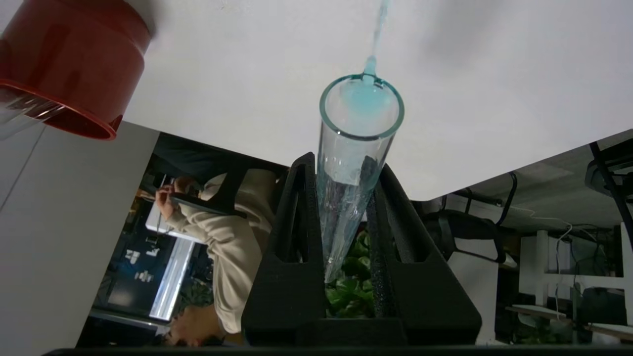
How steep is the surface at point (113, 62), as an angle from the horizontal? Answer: 87 deg.
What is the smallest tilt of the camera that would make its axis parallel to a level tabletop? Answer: 16 deg.
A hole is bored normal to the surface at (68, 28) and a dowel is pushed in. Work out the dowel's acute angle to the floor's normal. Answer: 87 deg.
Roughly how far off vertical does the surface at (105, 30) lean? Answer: 5 deg.
